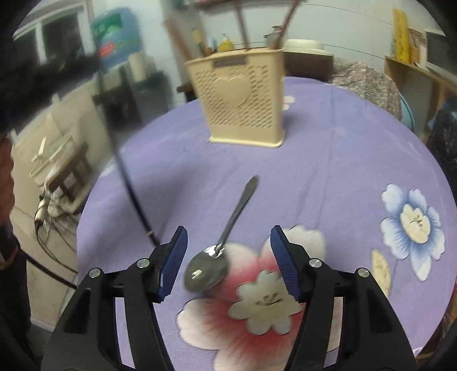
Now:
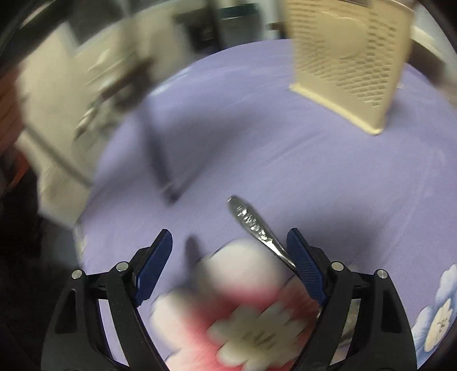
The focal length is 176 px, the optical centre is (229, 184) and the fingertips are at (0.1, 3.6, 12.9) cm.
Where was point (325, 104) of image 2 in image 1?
[236, 142]
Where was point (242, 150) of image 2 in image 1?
[191, 194]
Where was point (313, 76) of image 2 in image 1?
[222, 126]
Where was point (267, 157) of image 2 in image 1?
[211, 191]
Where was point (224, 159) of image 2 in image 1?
[182, 204]
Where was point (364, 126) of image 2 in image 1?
[268, 144]
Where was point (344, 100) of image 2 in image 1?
[248, 134]
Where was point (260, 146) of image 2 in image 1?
[203, 187]
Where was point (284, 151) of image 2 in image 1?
[220, 183]
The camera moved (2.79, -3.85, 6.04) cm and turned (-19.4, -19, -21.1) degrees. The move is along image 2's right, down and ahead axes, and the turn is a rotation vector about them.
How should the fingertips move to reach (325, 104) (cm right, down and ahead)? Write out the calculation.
Match in image 1: (236, 142)
Lens distortion: too large to triangulate
Estimated depth ≈ 17.1 cm
Right of the camera ≈ 11.4 cm
Down from the camera ≈ -9.6 cm
Offset = (right, down, depth) - fingertips = (11.4, -9.6, 17.1) - (0.1, 3.6, 12.9) = (11.3, -13.2, 4.2) cm
Would closing now pinch that exact spot? no
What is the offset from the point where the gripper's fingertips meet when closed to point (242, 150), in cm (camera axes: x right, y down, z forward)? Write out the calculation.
Match in image 1: (191, 194)
Lens distortion: small
Without the rotation = (191, 194) rotated by (19.4, 19, 21.1) degrees = (259, 130)
Shift in y = 130 - 150 = -20 px
Pixels from centre = 130 - 184 = -54 px
Depth = (focal length × move down - pixels from centre × move ahead) / shift = (176 × (-3.85) - (-54) × 6.04) / (-20) = (-677.6 - (-326.16)) / (-20) = -351.44 / (-20) = 17.6 cm
Right of the camera = (x - centre x) × depth / focal length = (242 - 229) × 17.6 / 176 = 1.3 cm
Down from the camera = (y - centre y) × depth / focal length = (150 - 184) × 17.6 / 176 = -3.4 cm
Offset = (right, down, depth) - fingertips = (1.3, -3.4, 17.6) - (0.1, 3.6, 12.9) = (1.2, -7.0, 4.7) cm
Would closing now pinch that exact spot? no
